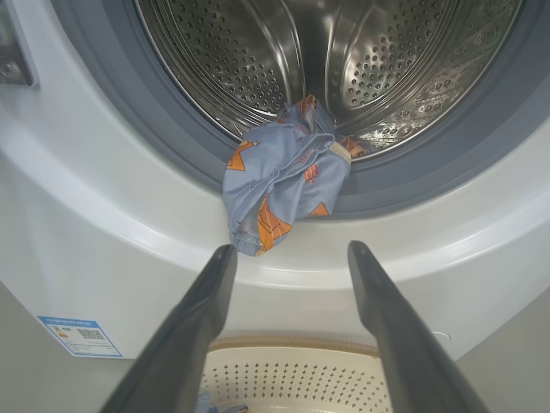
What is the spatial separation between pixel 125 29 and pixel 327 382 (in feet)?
1.386

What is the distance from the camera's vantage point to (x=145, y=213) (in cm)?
24.0

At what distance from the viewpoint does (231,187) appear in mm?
215

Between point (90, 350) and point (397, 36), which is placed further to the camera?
point (397, 36)

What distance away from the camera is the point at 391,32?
1.506 ft

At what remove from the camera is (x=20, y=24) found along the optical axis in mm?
154

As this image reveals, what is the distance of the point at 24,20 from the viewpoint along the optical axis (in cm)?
15.3

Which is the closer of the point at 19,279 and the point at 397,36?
the point at 19,279

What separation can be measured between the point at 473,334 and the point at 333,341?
19.6cm

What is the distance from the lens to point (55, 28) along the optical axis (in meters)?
0.156

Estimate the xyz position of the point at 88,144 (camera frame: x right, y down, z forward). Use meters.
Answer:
(-0.129, -0.043, 0.202)

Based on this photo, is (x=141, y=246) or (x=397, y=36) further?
(x=397, y=36)

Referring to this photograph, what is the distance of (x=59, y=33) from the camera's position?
15.7cm

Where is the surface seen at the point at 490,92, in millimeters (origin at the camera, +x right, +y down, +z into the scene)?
(182, -97, 216)

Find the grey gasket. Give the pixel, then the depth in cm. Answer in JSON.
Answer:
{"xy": [173, 144], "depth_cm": 20.4}

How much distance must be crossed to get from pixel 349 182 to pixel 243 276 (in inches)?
5.24

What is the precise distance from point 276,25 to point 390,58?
0.696ft

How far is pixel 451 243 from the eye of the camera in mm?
254

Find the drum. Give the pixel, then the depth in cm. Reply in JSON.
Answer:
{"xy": [368, 63], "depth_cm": 49.5}
